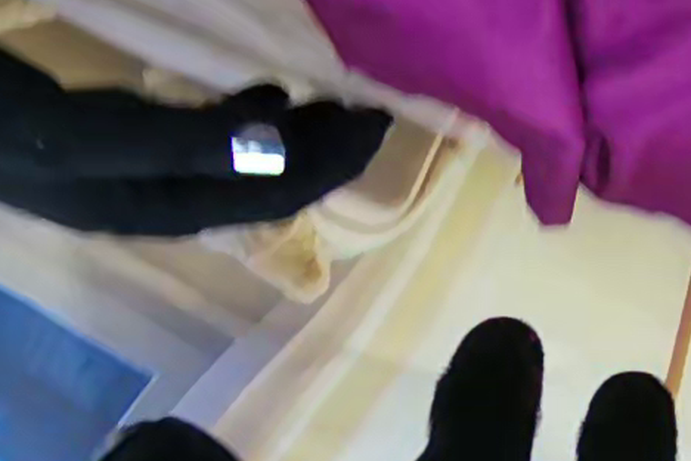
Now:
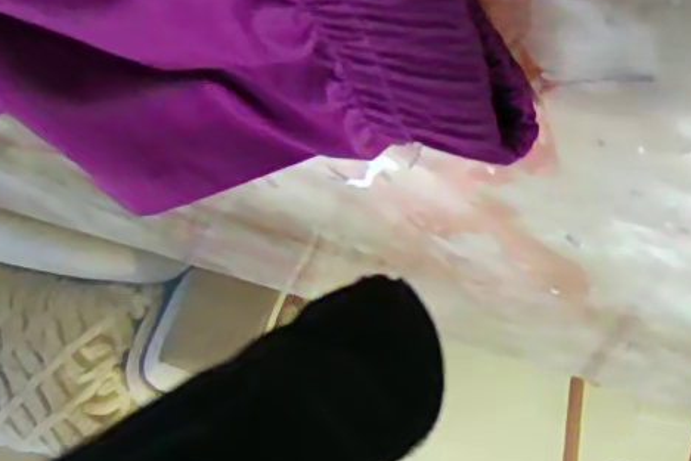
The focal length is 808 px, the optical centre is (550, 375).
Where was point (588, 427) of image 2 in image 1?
out of view
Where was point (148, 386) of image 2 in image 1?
[320, 203]
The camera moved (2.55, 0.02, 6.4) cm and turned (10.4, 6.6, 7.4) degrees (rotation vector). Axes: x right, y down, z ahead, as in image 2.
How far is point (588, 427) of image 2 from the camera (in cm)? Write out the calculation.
Match in image 1: out of view, so can't triangulate
Depth by eye: about 58.0 cm
